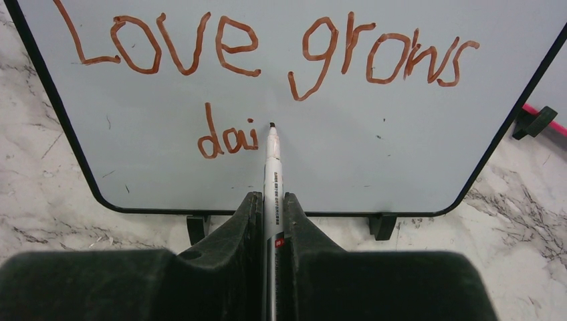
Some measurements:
the spot at (370, 200) range from camera	0.24 meters
depth at the spot at (201, 253)	0.07 meters
real distance the spot at (386, 23) to the spot at (168, 39)	0.12 meters
viewer distance to the spot at (386, 49)	0.16 meters
depth reading for the spot at (49, 49)	0.15 meters
viewer distance to the spot at (529, 41)	0.16 meters
viewer distance to the spot at (168, 39)	0.15 meters
the spot at (386, 23) depth	0.15 meters
